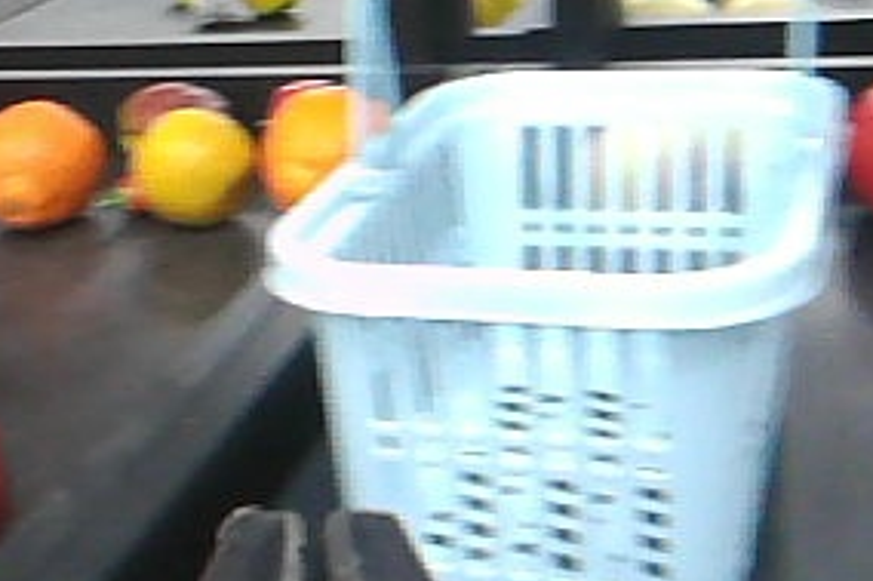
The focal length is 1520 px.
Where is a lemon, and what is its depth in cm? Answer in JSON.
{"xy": [198, 155], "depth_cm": 101.0}
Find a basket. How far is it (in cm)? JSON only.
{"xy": [551, 478], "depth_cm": 54.5}
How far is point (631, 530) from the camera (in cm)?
54.3
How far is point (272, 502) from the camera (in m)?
0.65
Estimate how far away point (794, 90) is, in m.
0.69
